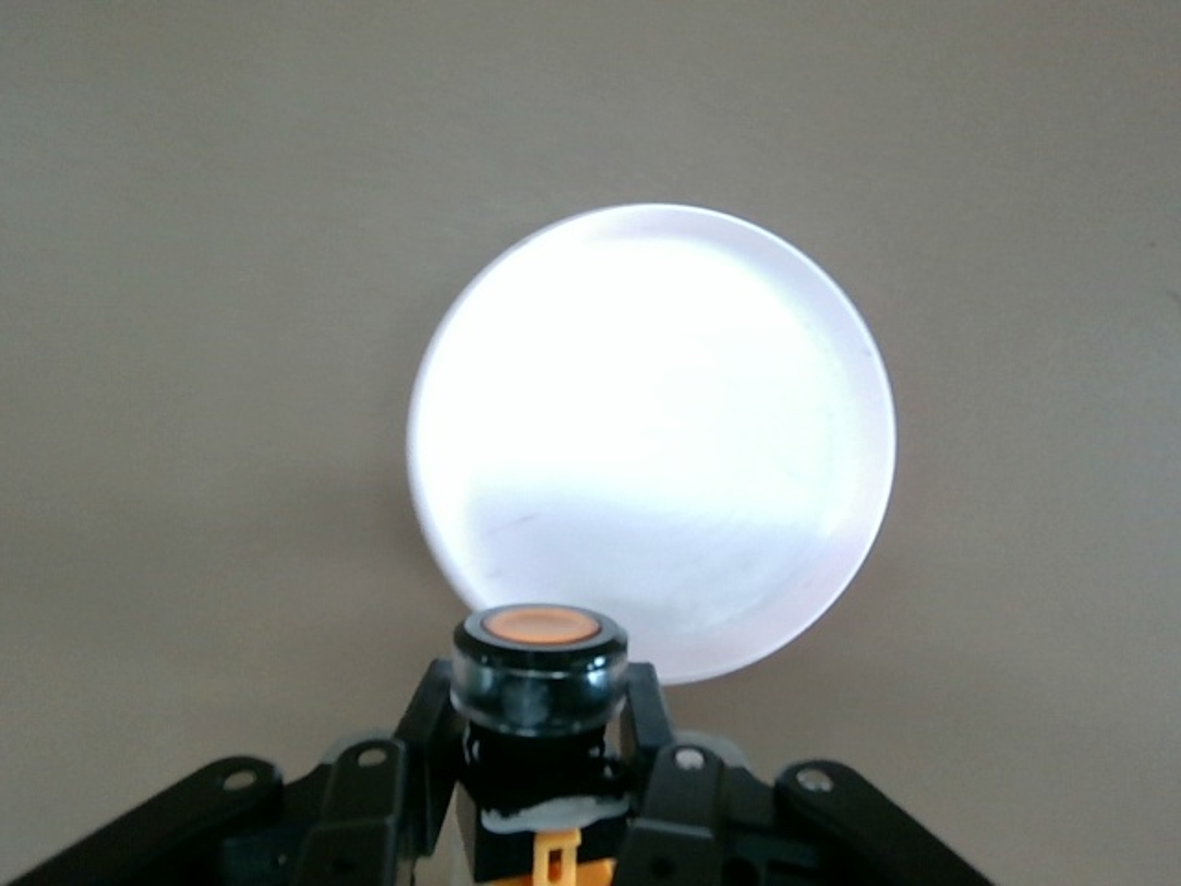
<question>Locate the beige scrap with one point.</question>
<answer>Not in frame.</answer>
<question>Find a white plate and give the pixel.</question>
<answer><652, 434></answer>
